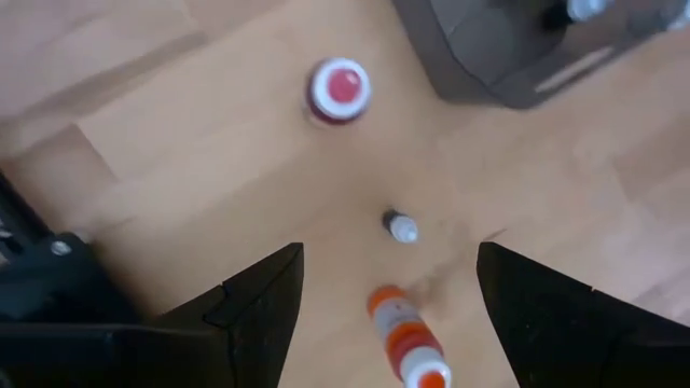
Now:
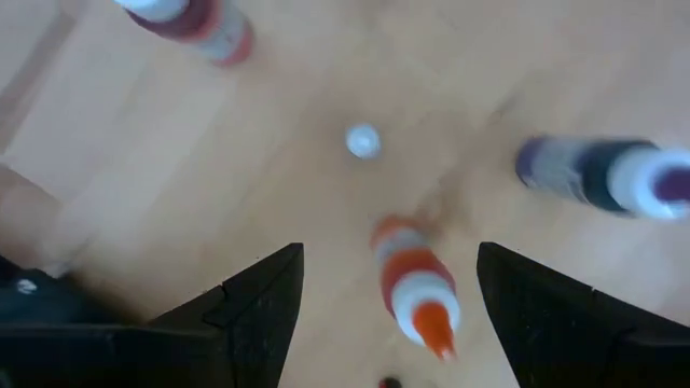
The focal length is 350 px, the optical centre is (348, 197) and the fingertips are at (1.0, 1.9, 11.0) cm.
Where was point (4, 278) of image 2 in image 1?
[37, 235]
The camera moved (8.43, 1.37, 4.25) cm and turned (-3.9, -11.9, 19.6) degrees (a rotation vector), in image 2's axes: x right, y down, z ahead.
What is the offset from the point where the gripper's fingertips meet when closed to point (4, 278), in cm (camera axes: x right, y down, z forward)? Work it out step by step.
Match in image 1: (37, 235)
Lens distortion: small
Corrected for the turn = (37, 235) rotated by (3.9, 11.9, -19.6) degrees = (171, 284)
Disparity in x = 171 − 4 = 167 px
Pixels from centre = 171 − 348 = -177 px
Depth = (focal length × move right − pixels from centre × move ahead) ÷ disparity = (350 × 8.43 − (-177) × 4.25) ÷ 167 = (2950.5 − (-752.25)) ÷ 167 = 3702.75 ÷ 167 = 22.2 cm
Right of the camera ≈ -22.0 cm
Down from the camera ≈ 5.2 cm
Offset = (right, down, depth) − fingertips = (-22.0, 5.2, 22.2) − (1.0, 1.9, 11.0) = (-23.0, 3.3, 11.2) cm
Between the fingers? no
